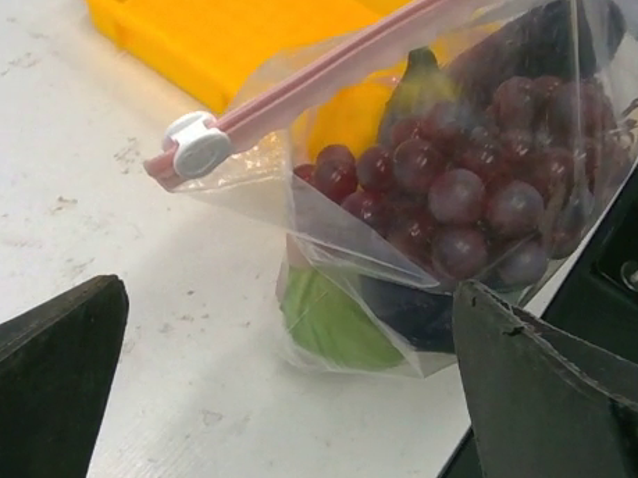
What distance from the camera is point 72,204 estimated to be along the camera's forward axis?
1.564 feet

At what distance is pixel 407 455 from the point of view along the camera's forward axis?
43.0 cm

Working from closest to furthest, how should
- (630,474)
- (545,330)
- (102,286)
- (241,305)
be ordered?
1. (630,474)
2. (545,330)
3. (102,286)
4. (241,305)

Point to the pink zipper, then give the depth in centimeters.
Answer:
(375, 40), 16.7 centimeters

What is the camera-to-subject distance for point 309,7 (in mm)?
623

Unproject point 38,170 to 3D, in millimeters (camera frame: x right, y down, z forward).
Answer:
(-231, -57, 487)

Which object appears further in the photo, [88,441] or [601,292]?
[601,292]

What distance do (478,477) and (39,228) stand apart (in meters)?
0.375

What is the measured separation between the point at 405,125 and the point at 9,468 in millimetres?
164

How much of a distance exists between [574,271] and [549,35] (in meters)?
0.373

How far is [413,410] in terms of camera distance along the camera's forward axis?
0.446m

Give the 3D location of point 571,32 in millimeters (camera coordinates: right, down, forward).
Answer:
(82, -67, 194)

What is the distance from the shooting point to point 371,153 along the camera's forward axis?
0.227 meters

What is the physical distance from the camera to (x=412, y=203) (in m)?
0.221

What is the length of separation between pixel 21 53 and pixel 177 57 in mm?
160

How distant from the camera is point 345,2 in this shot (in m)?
0.634

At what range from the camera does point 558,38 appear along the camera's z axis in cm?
19.4

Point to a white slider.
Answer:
[198,143]

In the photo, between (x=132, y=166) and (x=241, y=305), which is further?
(x=132, y=166)
